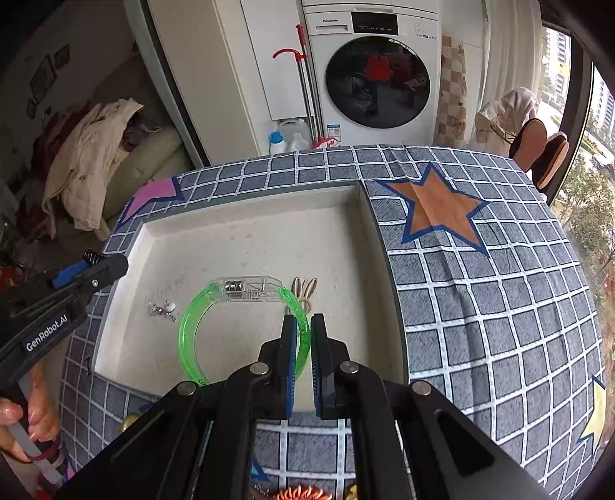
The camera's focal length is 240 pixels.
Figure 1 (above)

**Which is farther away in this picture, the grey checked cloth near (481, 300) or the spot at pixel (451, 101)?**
the spot at pixel (451, 101)

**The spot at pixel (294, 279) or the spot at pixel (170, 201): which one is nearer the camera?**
the spot at pixel (294, 279)

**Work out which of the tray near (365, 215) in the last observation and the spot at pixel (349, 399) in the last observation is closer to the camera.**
the spot at pixel (349, 399) in the last observation

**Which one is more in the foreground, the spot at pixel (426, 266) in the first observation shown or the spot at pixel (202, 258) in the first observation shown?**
the spot at pixel (426, 266) in the first observation shown

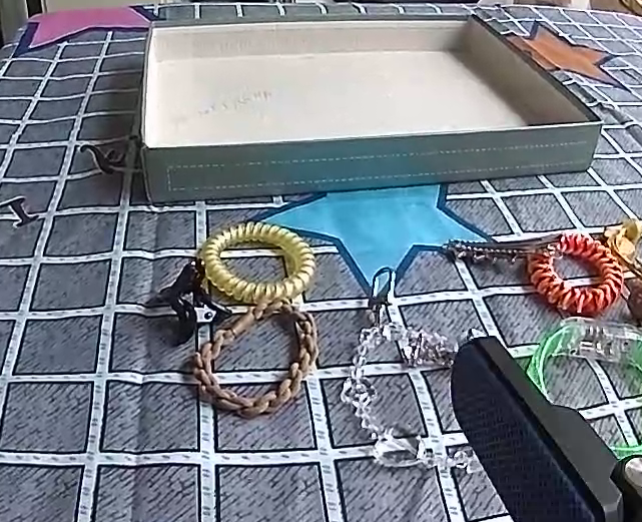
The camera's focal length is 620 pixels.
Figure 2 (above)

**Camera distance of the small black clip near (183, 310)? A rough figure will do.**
27 cm

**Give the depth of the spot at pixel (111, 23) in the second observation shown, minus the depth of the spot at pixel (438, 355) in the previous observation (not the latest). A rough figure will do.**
40 cm

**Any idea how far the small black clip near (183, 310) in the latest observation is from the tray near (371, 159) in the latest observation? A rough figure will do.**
14 cm

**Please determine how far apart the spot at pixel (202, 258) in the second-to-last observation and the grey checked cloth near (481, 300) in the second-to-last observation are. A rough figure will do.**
30 cm

